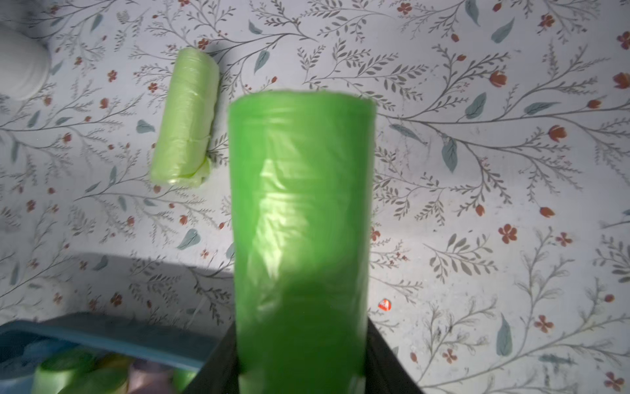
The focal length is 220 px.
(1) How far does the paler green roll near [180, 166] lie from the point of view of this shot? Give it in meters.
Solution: 0.234 meters
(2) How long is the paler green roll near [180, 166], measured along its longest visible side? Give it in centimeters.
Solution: 14.0 centimeters
